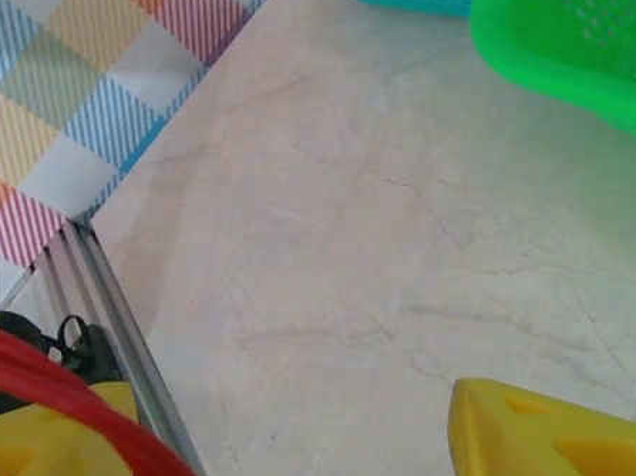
Operator: Work out how far the surface at (504, 142) is from the camera's viewpoint. Report lengths in metres. A rough figure will do.
Robot: 0.35m
Operator: the depth at the surface at (407, 428), in metres? A rough figure will do.
Robot: 0.31m
Operator: In this picture, how far from the camera is the surface at (354, 206), in metres? A rough figure will do.
Robot: 0.40m
Operator: Tell me the distance between the camera and the surface at (589, 299). Report lengths in metres. A rough figure will do.
Robot: 0.28m
Operator: please estimate depth for the surface at (142, 138)
Report lengths in metres. A rough figure will do.
Robot: 0.70m
